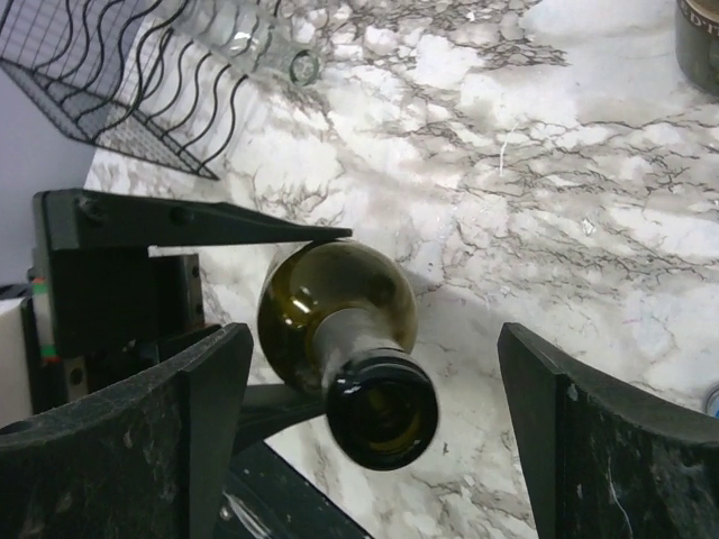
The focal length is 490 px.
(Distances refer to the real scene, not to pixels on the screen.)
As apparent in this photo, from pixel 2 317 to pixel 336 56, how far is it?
363 millimetres

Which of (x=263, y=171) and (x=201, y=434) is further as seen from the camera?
(x=263, y=171)

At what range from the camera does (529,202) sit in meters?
0.333

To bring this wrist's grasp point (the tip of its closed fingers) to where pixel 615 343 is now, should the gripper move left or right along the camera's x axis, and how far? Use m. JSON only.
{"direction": "right", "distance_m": 0.154}

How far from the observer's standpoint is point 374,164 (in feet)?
1.344

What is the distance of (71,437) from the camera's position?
0.070m

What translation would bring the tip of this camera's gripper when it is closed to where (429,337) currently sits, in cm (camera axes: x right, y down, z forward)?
(4.8, 3.1, 21.5)

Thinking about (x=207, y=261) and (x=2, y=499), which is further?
(x=207, y=261)

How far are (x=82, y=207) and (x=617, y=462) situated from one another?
0.179m

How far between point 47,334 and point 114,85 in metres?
0.566

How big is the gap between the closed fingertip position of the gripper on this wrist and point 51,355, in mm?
122

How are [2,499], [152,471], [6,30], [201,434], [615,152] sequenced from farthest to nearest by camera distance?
[6,30], [615,152], [201,434], [152,471], [2,499]

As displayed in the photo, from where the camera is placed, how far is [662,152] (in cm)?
28.9

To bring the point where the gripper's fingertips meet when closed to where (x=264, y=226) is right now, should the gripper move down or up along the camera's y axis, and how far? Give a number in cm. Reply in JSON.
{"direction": "up", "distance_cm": 3.9}

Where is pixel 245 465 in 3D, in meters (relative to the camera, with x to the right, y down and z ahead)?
(-0.103, 0.179, 0.451)

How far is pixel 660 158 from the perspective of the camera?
0.290 meters

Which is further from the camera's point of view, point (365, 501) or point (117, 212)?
point (365, 501)

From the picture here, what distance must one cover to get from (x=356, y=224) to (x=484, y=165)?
11.8cm

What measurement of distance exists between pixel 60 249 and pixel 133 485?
123mm

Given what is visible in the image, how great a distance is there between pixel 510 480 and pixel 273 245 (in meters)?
0.284

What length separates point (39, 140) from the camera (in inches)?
25.51

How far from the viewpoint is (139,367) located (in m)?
0.223

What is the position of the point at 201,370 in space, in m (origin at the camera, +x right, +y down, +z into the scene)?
(-0.035, 0.023, 0.113)

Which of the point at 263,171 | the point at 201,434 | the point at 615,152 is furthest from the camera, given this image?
the point at 263,171

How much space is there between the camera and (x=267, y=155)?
0.481m

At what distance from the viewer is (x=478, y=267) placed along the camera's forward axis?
34.9 centimetres

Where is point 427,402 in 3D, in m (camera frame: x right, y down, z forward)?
(0.018, 0.034, 0.124)
